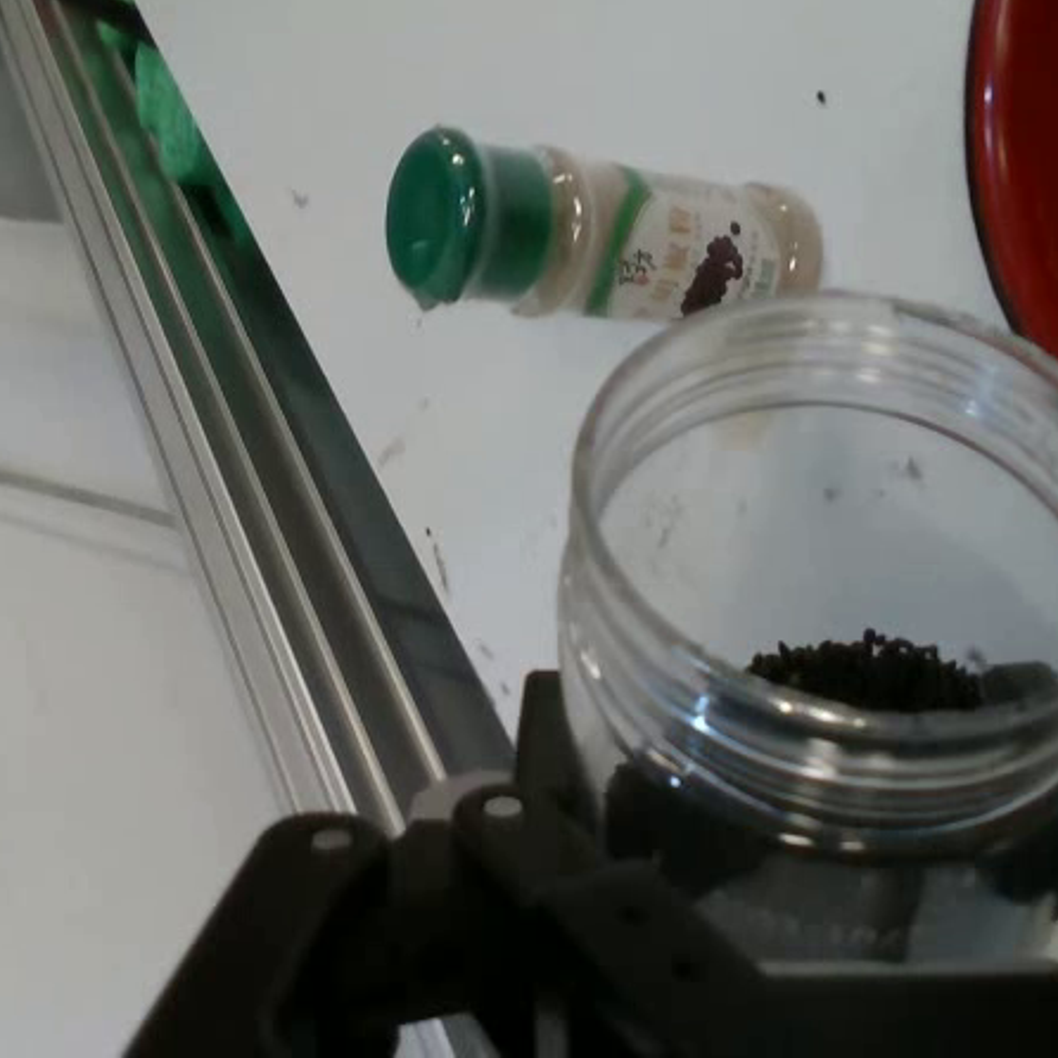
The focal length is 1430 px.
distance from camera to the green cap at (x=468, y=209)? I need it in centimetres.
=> Around 30cm.
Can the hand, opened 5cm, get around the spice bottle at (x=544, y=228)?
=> yes
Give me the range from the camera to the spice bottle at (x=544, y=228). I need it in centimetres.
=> Its depth is about 31cm.
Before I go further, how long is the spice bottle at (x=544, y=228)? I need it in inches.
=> Somewhere around 4in.
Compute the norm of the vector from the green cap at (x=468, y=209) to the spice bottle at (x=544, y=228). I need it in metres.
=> The distance is about 0.02m.
